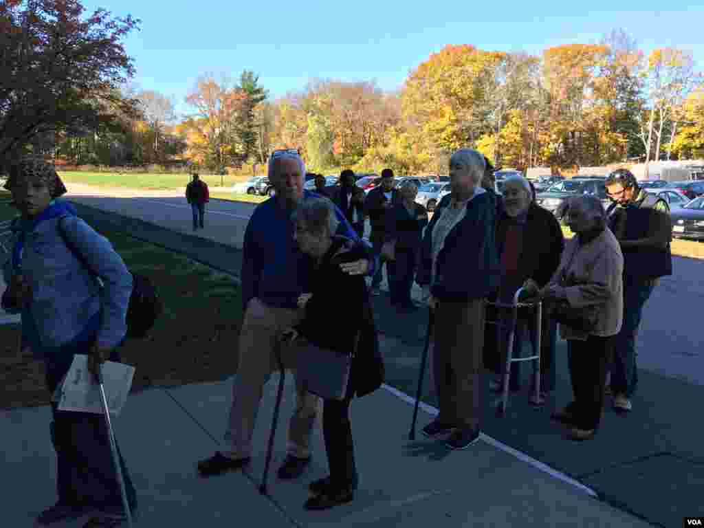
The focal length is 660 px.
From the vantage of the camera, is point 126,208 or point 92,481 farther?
point 126,208

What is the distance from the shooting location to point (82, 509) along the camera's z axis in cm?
337

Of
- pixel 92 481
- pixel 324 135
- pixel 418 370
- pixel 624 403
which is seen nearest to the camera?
pixel 92 481

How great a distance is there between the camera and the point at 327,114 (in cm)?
7400

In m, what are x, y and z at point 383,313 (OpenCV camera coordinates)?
(0.42, 0.64, 8.60)

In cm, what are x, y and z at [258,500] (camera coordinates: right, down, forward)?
(-50, 127, 355)

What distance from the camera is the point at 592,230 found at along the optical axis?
440 centimetres

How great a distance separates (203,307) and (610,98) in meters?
59.4

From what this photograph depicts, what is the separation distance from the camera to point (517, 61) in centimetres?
5550

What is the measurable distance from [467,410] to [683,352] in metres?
3.84

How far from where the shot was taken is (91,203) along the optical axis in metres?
32.7

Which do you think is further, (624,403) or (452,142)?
(452,142)

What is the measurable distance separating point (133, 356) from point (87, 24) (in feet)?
32.4

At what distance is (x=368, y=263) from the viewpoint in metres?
3.25

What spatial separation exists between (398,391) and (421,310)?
341 cm

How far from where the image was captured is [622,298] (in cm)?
457

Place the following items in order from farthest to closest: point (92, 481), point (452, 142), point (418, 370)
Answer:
1. point (452, 142)
2. point (418, 370)
3. point (92, 481)

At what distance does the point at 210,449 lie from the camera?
4.22 m

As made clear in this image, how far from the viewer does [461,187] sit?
410cm

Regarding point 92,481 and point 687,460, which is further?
point 687,460

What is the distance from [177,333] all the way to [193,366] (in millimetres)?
1275

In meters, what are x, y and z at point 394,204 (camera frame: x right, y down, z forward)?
(0.56, -0.78, 8.70)

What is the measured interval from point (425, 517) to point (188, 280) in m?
8.04
